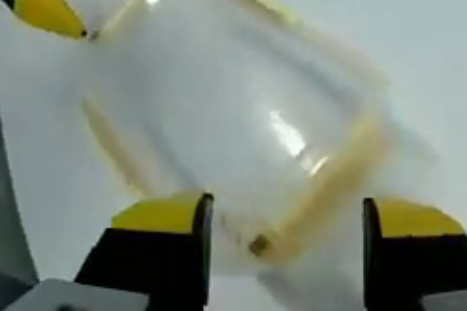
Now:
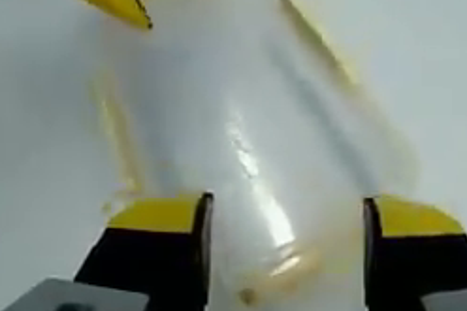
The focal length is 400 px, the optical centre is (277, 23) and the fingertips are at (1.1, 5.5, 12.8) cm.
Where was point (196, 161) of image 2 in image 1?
[191, 146]
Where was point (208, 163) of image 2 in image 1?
[201, 144]
